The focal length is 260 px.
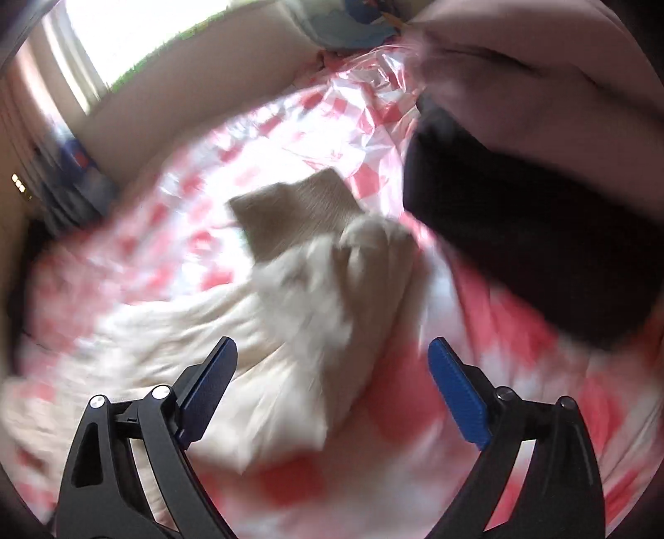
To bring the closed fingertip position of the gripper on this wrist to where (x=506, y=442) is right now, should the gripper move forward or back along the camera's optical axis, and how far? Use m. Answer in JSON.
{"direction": "back", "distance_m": 0.090}

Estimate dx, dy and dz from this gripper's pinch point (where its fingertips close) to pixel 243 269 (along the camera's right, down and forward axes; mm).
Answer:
(-119, -40, 201)

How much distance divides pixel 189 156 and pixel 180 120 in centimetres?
29.2

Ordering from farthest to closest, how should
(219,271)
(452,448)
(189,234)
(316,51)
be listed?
(316,51) → (189,234) → (219,271) → (452,448)

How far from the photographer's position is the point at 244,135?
600mm

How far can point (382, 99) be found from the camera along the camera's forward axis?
0.496 m

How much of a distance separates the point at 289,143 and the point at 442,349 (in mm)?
553

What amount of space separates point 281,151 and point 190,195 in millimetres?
252

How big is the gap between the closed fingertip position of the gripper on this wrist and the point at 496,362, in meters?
0.155

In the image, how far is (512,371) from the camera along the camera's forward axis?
0.547ft

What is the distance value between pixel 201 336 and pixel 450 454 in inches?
11.36

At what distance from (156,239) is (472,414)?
62.9 cm

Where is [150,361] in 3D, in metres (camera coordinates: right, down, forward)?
(-0.255, 0.127, 0.280)

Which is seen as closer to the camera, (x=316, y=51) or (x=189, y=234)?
(x=189, y=234)

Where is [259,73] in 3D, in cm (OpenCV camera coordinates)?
(-27.8, -76.1, 74.2)

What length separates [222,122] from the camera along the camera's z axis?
756 millimetres

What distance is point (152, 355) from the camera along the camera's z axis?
0.285 meters

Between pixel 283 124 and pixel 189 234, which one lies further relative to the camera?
pixel 283 124

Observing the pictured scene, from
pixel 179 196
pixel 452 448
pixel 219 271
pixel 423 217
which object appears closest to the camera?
pixel 452 448

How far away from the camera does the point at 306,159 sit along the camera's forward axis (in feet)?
1.525

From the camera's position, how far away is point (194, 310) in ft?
1.024

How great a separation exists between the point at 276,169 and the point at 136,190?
2.061 ft

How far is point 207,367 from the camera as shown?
0.254ft

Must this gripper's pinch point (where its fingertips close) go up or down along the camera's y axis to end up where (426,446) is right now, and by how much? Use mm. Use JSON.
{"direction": "down", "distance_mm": 93}

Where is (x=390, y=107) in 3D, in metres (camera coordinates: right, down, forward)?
(0.131, -0.366, 0.477)

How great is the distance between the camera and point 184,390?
0.064 metres

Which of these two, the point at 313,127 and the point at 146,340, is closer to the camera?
the point at 146,340
